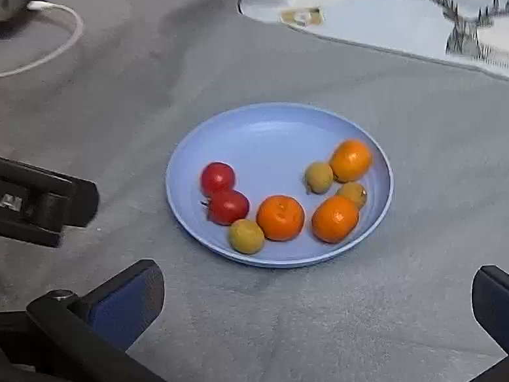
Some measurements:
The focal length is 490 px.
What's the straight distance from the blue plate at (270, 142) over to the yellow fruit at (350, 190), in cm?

10.3

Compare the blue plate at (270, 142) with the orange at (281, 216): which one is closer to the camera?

orange

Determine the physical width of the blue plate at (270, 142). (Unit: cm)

19.5

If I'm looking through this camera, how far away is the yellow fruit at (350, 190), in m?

0.418

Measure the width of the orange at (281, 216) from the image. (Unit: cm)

3.8

